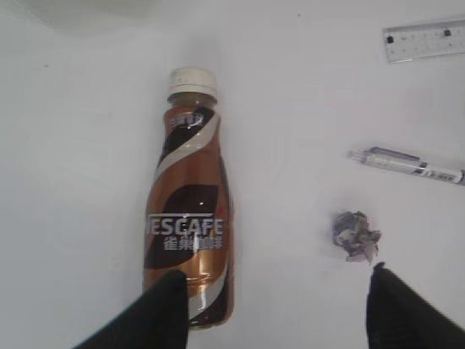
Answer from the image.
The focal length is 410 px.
How far would the fingers have to move in a straight line to touch the coffee bottle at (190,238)? 13.7 centimeters
What direction, left or right, puts the gripper in line with the crumpled paper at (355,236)? right
Project the fingertip-to-crumpled paper vector onto the approach axis: how long is it? 17.2 centimeters
